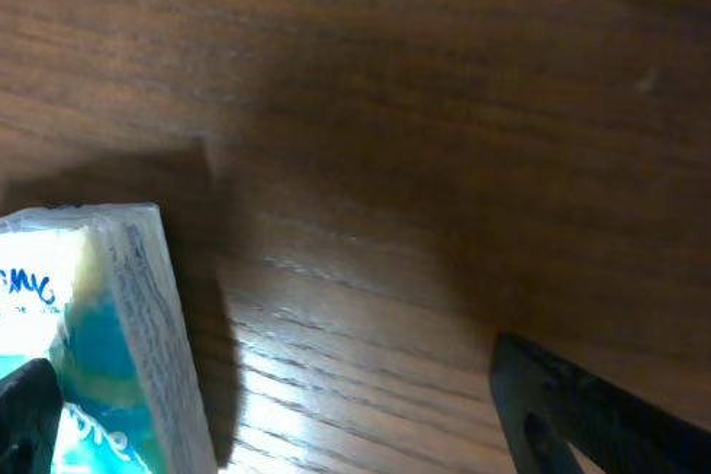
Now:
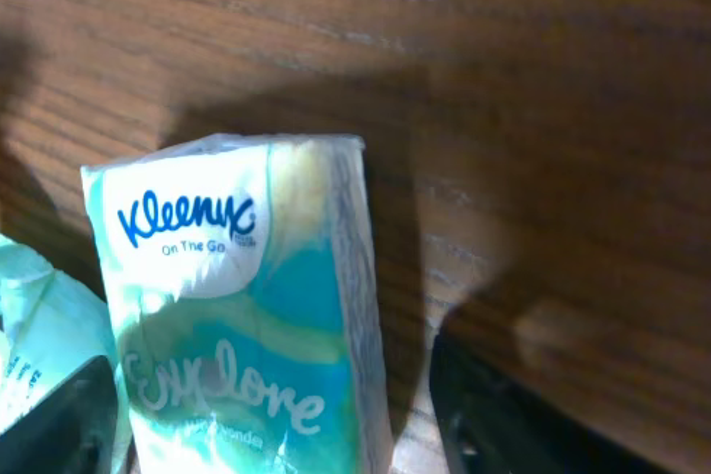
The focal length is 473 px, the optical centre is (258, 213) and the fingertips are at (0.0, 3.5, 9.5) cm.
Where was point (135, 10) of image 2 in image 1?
out of view
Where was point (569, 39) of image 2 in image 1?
[298, 128]
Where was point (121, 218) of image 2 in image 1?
out of view
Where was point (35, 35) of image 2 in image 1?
out of view
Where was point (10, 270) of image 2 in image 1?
out of view
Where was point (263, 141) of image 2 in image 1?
[61, 218]
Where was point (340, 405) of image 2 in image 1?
[141, 438]
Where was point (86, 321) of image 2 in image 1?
out of view
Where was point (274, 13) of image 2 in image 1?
[71, 102]
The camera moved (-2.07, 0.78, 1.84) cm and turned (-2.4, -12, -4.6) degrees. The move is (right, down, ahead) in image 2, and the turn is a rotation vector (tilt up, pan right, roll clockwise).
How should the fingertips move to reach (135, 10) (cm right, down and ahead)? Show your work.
Match in image 1: out of view, so can't triangulate
Estimated depth: about 11.0 cm
Right of the camera = (x - centre x) * depth / focal length = (135 - 258) * 11.0 / 473 = -2.9 cm
Down from the camera = (y - centre y) * depth / focal length = (10 - 213) * 11.0 / 473 = -4.7 cm
From the fingertips = (right, down, depth) - fingertips = (-2.9, -4.7, 11.0) - (0.0, 3.5, 9.5) = (-2.9, -8.2, 1.5) cm
Between the fingers? no
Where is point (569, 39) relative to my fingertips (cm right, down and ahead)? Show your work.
Match in image 1: (298, 128)
Lens distortion: small
Without the rotation = (298, 128) rotated by (2.4, 12, 4.6) degrees = (410, 111)
Parallax in x = 410 - 569 = -159 px
Pixels from centre = 410 - 258 = 152 px
Depth = (focal length * move right - pixels from centre * move ahead) / parallax = (473 * (-2.07) - 152 * 1.84) / (-159) = (-979.11 - 279.68) / (-159) = -1258.79 / (-159) = 7.9 cm
Right of the camera = (x - centre x) * depth / focal length = (569 - 258) * 7.9 / 473 = 5.2 cm
Down from the camera = (y - centre y) * depth / focal length = (39 - 213) * 7.9 / 473 = -2.9 cm
From the fingertips = (right, down, depth) - fingertips = (5.2, -2.9, 7.9) - (0.0, 3.5, 9.5) = (5.2, -6.4, -1.6) cm
Between the fingers? no
